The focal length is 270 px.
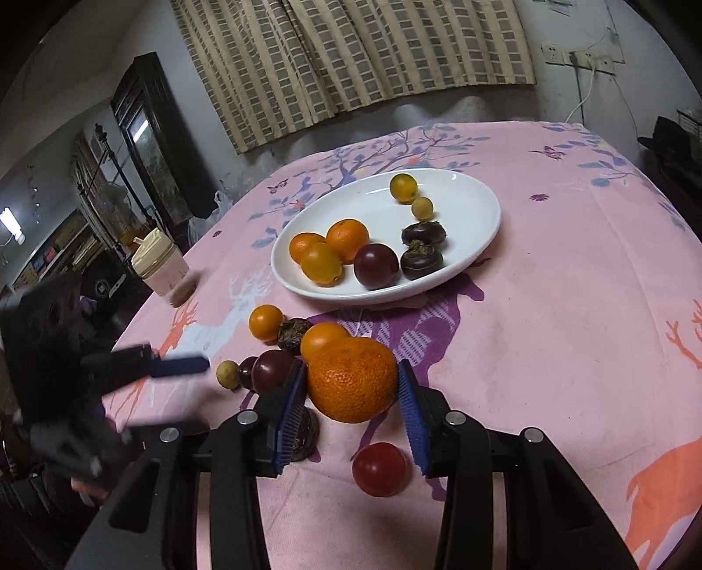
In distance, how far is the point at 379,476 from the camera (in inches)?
4.50

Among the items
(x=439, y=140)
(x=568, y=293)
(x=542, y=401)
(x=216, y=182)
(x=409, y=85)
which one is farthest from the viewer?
(x=216, y=182)

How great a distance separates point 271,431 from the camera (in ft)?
0.24

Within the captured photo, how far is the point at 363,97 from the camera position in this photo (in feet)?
2.58

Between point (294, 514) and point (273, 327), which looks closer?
point (294, 514)

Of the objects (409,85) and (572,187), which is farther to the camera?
(409,85)

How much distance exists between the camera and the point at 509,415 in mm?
128

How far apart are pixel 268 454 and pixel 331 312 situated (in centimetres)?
18.3

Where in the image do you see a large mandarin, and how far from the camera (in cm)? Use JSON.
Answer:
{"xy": [353, 379], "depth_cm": 10.7}

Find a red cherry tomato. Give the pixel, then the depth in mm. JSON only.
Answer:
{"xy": [380, 469], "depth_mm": 116}

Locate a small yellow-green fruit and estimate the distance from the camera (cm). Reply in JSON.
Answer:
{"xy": [228, 374], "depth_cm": 21.2}

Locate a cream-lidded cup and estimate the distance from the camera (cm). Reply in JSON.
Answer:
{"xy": [160, 267], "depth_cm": 34.4}

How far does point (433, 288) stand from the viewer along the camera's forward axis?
22.1 cm

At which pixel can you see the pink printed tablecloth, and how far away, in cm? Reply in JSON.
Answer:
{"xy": [571, 307], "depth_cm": 15.4}

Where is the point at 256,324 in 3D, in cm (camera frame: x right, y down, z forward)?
(-8.9, 2.4, 23.6)

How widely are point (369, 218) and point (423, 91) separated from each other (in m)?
0.79

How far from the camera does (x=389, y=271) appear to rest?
21.9cm

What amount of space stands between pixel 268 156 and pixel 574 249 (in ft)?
4.75

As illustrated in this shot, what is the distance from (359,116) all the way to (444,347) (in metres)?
1.13

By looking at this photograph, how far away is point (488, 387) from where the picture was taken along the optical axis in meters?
0.15

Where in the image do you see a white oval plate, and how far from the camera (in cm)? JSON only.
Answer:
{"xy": [474, 197], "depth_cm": 27.0}

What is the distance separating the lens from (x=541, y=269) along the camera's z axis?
0.19m

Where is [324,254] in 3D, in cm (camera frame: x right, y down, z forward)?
(-2.7, -4.1, 24.7)
